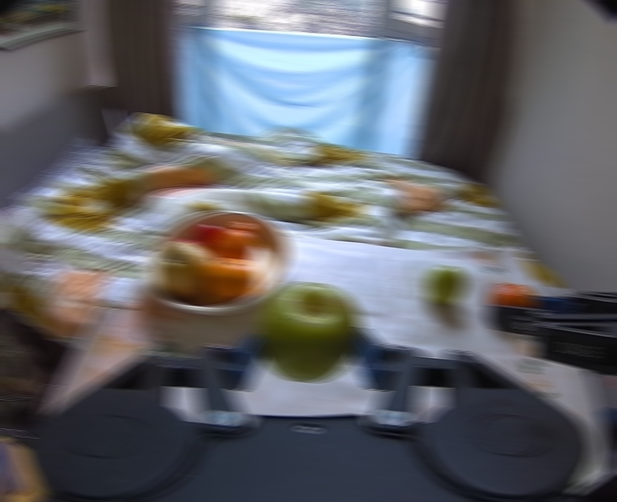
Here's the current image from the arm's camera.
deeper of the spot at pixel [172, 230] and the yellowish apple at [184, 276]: The spot at pixel [172, 230]
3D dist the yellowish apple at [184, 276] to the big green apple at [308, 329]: 0.23 m
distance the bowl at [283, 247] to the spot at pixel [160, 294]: 0.17 m
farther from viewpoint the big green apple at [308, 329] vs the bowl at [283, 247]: The bowl
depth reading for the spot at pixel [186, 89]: 1.23 m
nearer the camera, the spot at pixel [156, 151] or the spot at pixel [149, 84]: The spot at pixel [156, 151]
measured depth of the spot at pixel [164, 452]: 0.05 m
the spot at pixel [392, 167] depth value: 1.12 m
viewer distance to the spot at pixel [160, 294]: 0.29 m
